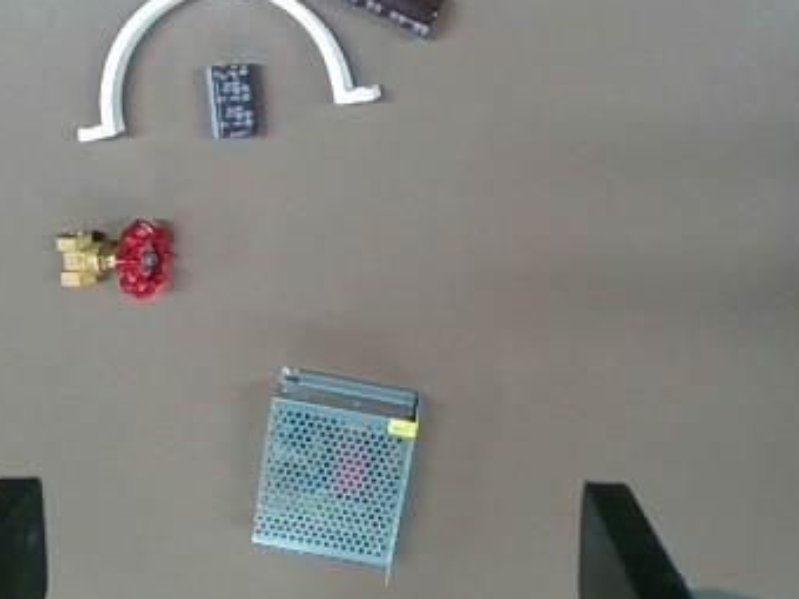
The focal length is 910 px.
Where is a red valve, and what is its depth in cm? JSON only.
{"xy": [144, 254], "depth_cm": 60.4}
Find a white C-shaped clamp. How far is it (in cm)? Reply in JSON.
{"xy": [113, 78], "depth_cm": 59.5}
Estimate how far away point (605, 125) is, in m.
0.598
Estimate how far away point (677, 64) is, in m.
0.588
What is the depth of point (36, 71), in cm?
61.8
